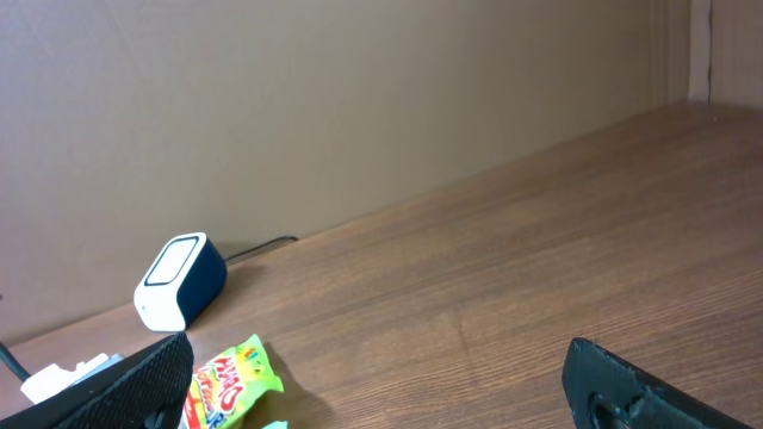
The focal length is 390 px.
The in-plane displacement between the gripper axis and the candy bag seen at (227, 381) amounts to 13.7 centimetres left and 21.1 centimetres down.
